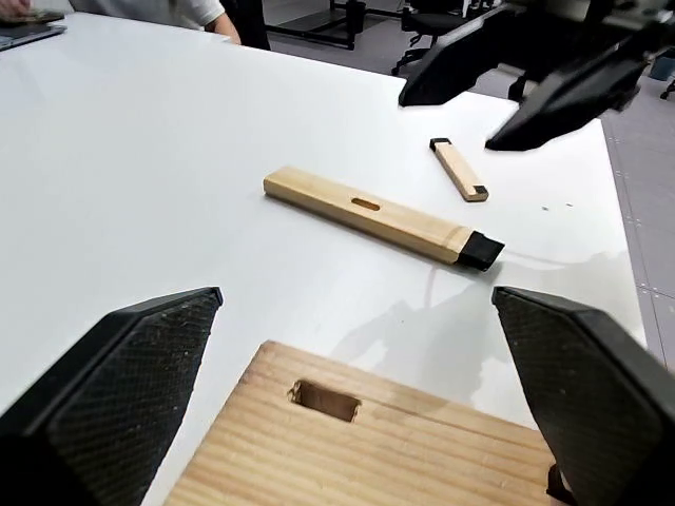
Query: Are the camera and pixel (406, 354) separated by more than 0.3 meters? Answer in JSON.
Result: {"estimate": false}
